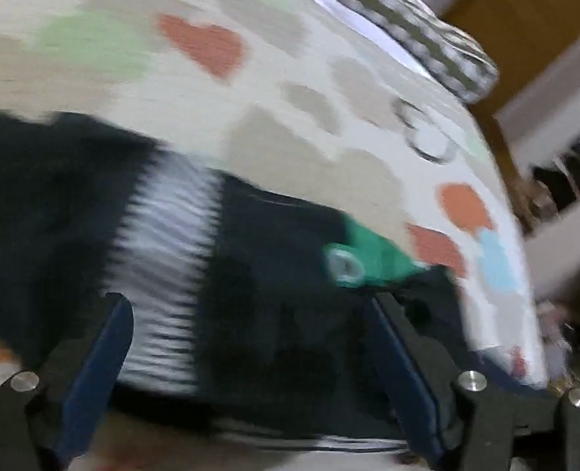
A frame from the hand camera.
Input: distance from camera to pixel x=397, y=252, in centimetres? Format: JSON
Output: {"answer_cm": 32.6}
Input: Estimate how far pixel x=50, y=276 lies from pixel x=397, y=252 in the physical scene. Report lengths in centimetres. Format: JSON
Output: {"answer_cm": 26.1}
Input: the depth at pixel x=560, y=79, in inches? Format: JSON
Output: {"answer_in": 96.0}
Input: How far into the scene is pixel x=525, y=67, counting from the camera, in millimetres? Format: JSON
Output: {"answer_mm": 2573}
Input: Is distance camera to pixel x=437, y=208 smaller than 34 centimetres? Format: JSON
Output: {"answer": false}
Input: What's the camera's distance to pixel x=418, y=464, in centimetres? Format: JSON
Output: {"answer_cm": 23.7}
